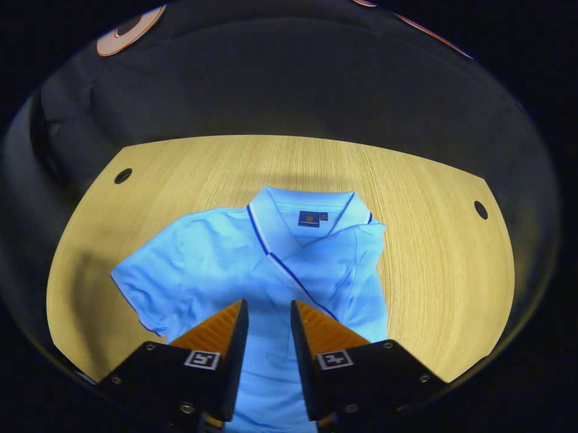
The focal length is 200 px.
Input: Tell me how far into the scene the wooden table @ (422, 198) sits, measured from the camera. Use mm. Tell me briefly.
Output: Depth: 298 mm.
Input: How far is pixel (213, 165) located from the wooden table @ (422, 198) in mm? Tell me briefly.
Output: Looks like 402 mm.
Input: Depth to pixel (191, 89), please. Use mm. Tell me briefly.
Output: Estimated at 251 mm.
